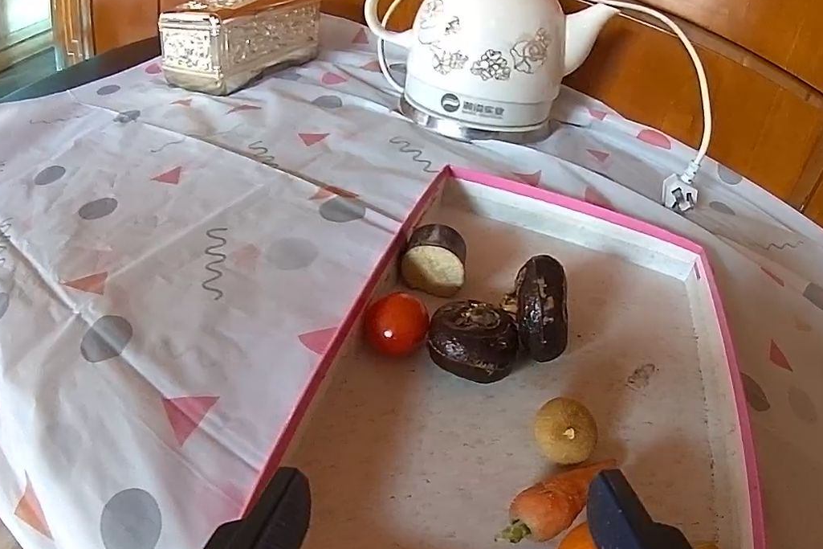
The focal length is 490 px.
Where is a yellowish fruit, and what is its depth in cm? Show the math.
Location: (564, 428)
Opposite edges: (534, 431), (596, 431)
Size in the image = 596 - 534 = 62 px
Real size ~ 2.6 cm
Depth = focal length * real size / size in the image = 490 * 2.6 / 62 = 20.5 cm
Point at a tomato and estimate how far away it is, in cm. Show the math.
Location: (395, 322)
Opposite edges: (367, 339), (425, 310)
Size in the image = sqrt((425 - 367)**2 + (339 - 310)**2) = 65 px
Real size ~ 2.9 cm
Depth = focal length * real size / size in the image = 490 * 2.9 / 65 = 21.9 cm
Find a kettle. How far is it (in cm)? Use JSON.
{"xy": [493, 47], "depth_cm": 35.7}
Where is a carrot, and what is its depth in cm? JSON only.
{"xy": [542, 511], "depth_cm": 16.5}
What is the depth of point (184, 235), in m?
0.27
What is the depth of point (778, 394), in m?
0.27
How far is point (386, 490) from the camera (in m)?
0.18
